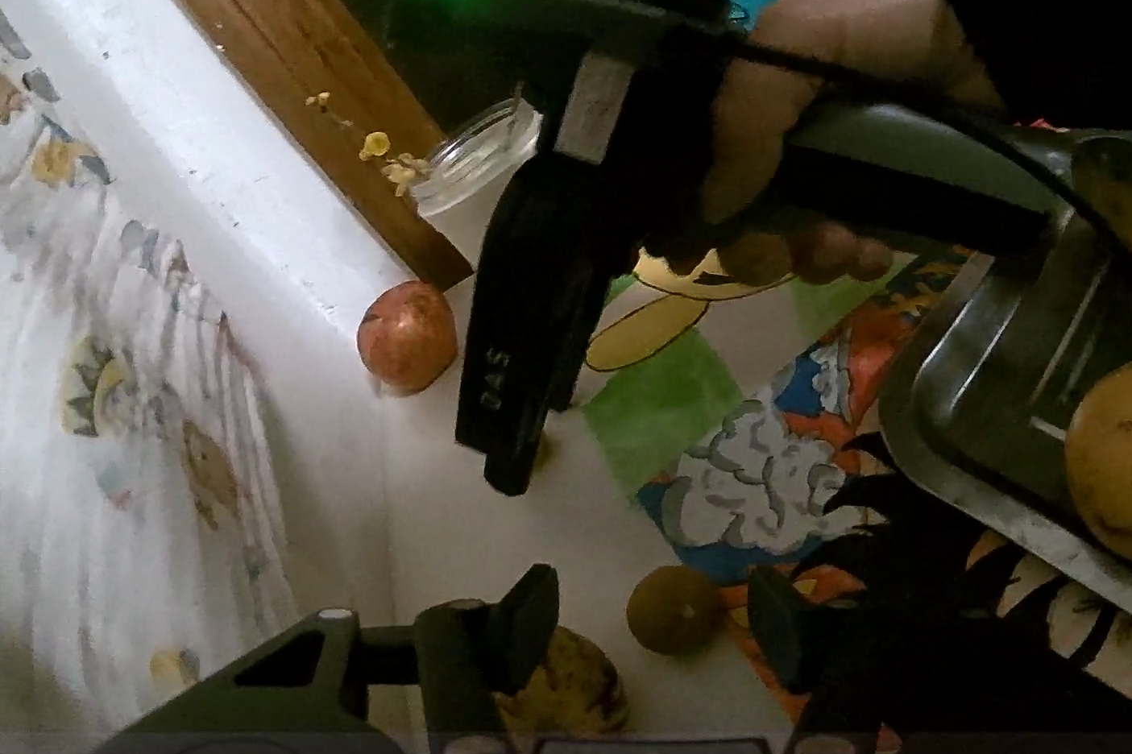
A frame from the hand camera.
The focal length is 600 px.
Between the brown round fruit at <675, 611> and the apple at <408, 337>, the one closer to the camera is the brown round fruit.
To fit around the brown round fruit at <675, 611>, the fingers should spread three centimetres.
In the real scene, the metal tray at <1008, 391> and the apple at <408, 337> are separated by thirty-one centimetres, point to point.
